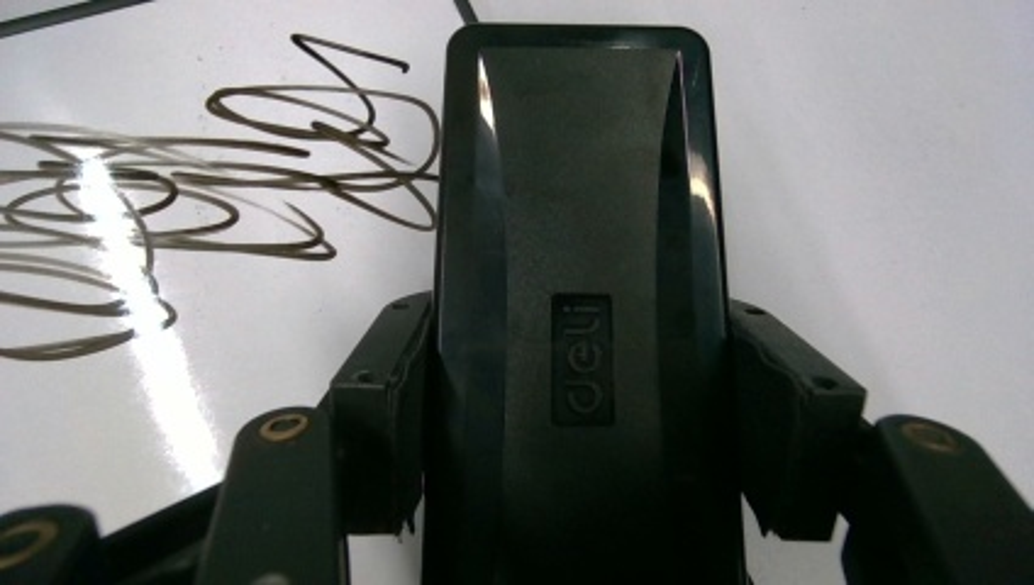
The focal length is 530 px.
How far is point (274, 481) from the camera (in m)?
0.05
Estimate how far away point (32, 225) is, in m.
0.11
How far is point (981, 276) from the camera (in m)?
0.14
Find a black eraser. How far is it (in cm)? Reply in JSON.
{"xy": [574, 303], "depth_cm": 7.7}
